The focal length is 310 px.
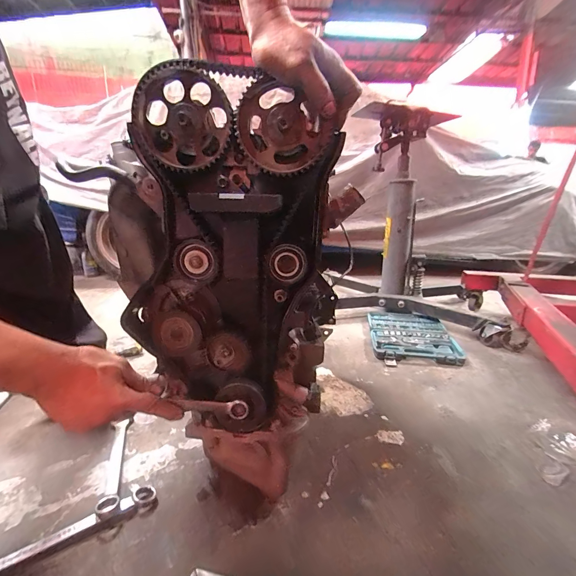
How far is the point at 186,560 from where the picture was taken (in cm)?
44.3

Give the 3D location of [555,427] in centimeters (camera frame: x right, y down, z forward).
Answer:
(58.9, 30.7, 69.4)

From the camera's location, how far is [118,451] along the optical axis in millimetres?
612

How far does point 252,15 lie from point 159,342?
41.6 cm

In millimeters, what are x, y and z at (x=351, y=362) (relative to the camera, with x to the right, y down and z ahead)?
(203, 238, 1007)

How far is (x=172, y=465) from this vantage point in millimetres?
592

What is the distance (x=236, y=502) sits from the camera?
52.3cm

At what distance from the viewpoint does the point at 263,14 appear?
317 mm

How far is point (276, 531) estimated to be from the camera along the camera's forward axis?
0.480 m

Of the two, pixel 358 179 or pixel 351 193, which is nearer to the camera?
pixel 351 193

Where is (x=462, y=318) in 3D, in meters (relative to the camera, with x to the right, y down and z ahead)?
(0.658, 0.114, 1.192)

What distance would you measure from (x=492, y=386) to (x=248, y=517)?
0.742m

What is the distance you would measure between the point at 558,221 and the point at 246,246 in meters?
2.572

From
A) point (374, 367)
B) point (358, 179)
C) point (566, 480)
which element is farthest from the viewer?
point (358, 179)

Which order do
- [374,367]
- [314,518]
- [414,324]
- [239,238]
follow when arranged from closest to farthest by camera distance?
[239,238]
[314,518]
[374,367]
[414,324]

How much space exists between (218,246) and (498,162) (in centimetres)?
241.5

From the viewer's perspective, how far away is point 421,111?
113.9 cm

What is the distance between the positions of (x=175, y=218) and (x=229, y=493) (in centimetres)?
46.3

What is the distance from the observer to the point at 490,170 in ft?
6.949

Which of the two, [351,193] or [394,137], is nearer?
[351,193]

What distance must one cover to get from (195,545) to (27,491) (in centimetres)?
32.2

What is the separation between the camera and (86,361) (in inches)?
13.69

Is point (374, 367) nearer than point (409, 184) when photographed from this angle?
Yes
